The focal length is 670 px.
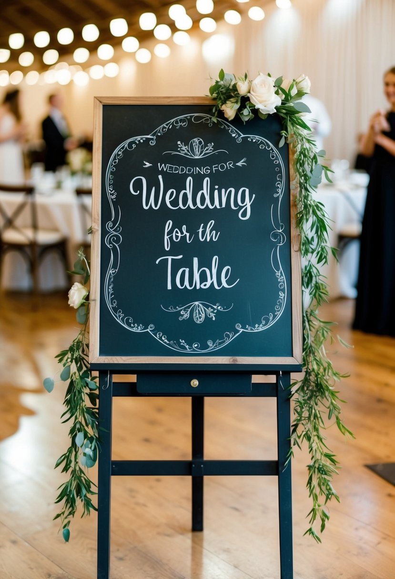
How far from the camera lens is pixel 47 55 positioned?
11.4 meters

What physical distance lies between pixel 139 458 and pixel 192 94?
439cm

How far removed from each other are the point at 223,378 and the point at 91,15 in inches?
391

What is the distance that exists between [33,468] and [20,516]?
36cm

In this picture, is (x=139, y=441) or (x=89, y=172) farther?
(x=89, y=172)

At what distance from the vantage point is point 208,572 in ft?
6.34

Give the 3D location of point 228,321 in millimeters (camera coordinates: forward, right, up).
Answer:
(1695, 80, -82)

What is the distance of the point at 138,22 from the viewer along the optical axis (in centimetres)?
971

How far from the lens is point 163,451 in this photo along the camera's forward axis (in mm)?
2732

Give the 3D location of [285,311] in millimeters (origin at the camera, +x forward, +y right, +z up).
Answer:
(1697, 225, -57)

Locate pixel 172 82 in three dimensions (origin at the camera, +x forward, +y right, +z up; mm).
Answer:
(7039, -267, 2191)

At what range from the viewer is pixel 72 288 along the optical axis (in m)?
1.74

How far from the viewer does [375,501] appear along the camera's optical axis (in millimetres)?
2336

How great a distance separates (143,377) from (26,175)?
6390 mm

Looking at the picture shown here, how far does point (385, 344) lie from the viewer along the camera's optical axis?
166 inches

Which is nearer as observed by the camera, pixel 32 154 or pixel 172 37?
pixel 172 37

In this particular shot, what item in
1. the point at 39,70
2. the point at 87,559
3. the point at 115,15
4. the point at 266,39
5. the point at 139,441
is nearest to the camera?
the point at 87,559

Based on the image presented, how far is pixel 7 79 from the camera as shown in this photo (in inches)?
484

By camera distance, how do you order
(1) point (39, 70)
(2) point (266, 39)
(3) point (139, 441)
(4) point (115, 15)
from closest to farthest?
(3) point (139, 441), (2) point (266, 39), (4) point (115, 15), (1) point (39, 70)

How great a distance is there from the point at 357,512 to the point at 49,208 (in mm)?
3753

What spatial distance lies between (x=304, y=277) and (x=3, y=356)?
2687mm

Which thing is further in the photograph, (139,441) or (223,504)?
(139,441)

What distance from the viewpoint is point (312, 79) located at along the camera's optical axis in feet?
27.9
